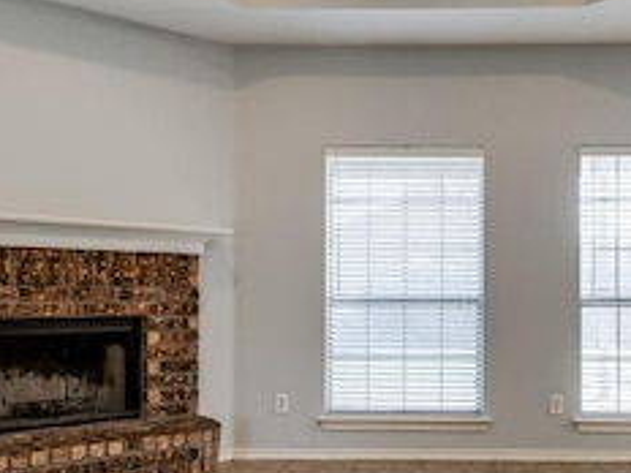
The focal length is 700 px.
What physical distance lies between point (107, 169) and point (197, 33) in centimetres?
103

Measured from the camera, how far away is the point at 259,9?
14.0ft

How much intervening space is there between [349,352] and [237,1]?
7.38 ft

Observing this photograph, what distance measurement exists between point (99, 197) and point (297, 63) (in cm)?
152

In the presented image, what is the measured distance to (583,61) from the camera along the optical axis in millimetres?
4486

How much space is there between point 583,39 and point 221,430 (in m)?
3.39

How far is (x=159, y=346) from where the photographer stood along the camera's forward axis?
4465 mm

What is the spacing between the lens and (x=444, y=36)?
448 centimetres

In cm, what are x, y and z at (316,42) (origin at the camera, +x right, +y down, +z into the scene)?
(6, -124, 473)

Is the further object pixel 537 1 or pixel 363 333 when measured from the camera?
pixel 363 333

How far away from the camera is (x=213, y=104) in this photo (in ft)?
15.9

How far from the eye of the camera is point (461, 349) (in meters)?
4.52

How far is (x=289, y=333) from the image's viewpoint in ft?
15.5

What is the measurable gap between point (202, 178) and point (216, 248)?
0.47 meters

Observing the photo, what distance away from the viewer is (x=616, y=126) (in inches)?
174

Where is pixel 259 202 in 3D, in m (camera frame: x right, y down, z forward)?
(-0.33, -0.21, 4.83)

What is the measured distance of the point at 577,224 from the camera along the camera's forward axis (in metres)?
4.39

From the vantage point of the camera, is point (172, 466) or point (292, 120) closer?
point (172, 466)

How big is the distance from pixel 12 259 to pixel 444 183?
8.47 feet

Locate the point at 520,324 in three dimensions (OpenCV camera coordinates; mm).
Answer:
(1373, 588, 4414)

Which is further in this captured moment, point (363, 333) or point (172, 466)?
point (363, 333)
